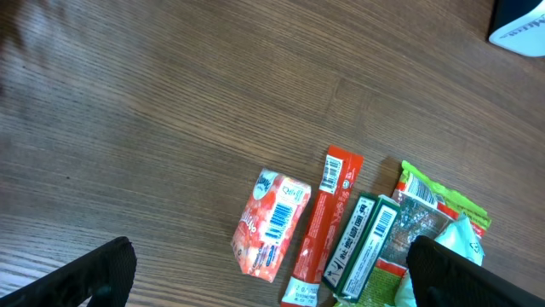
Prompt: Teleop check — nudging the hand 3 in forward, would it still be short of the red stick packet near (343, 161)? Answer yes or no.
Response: yes

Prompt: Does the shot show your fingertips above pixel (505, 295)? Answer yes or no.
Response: Yes

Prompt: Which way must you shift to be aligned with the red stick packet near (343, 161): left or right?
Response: Right!

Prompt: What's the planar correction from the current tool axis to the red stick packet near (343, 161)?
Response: 2.6 in to the right, 1.8 in down

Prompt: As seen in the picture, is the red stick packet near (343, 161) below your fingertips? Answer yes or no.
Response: No

